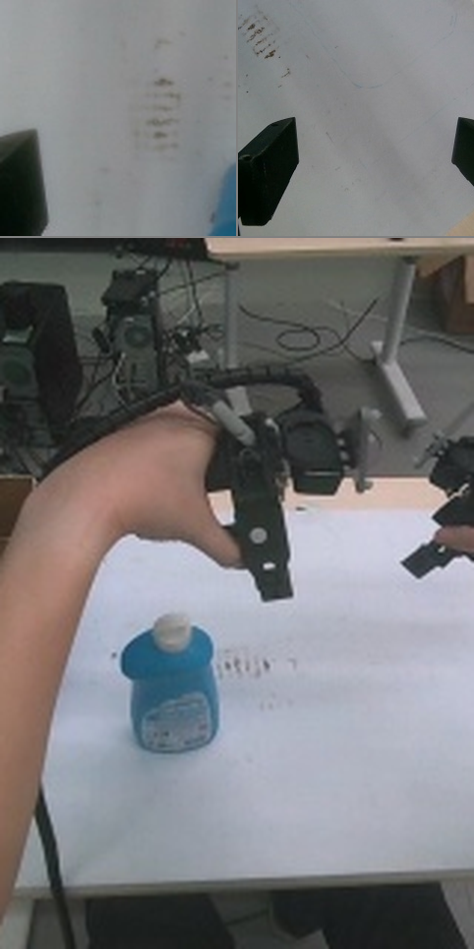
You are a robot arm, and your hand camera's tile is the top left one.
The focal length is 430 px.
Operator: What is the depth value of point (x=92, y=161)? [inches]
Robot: Around 15.4 in.
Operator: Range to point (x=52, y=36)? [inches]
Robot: Around 15.4 in.
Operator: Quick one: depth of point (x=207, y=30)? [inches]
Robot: Around 13.8 in.
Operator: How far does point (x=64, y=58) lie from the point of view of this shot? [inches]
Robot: Around 15.4 in.
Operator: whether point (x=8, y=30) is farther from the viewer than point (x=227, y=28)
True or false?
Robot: True.
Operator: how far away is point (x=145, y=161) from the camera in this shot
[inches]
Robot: Around 14.8 in.
